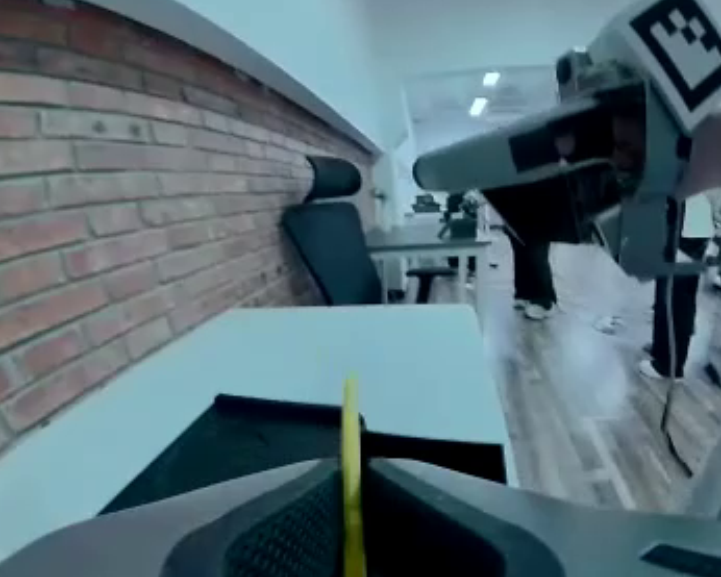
the spot at pixel (136, 311) distance from lens - 0.54 m.
nearer item, the spot at pixel (384, 196) vs the spot at pixel (534, 409) - The spot at pixel (534, 409).
the spot at pixel (392, 271) vs the spot at pixel (165, 140) depth delta - 2.18 m.
more remote of the spot at pixel (61, 332) and the spot at pixel (424, 73) - The spot at pixel (424, 73).
the spot at pixel (165, 140) to the spot at pixel (61, 332) dist - 0.47 m.
